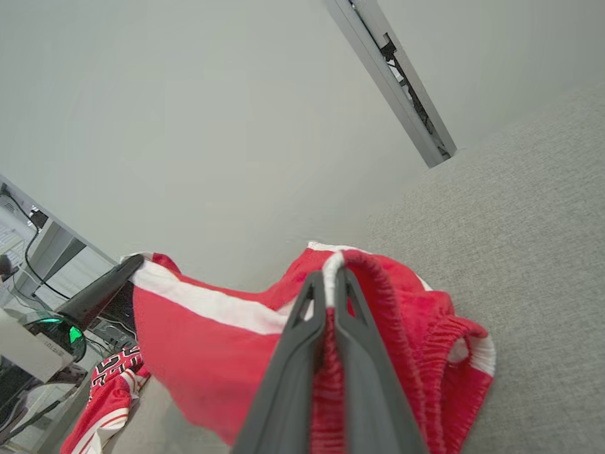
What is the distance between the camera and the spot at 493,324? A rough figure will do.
Around 17 cm
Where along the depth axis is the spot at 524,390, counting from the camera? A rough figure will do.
Around 13 cm
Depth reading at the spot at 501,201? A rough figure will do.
Around 23 cm
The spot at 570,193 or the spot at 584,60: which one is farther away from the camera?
The spot at 584,60
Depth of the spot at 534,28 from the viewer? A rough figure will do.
Around 46 cm
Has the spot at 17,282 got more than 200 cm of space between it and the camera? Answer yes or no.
No
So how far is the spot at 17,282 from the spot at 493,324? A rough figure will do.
Around 163 cm
